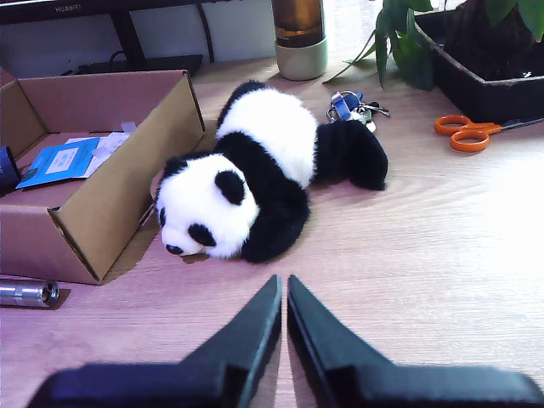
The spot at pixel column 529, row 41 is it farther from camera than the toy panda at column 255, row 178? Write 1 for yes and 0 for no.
1
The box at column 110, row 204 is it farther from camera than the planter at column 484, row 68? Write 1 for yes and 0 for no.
0
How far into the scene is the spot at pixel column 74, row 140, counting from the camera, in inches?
17.0in
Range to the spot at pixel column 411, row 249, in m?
0.256m
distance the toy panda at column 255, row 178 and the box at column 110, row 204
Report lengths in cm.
10.2cm
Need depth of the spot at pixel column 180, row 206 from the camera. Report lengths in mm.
250mm
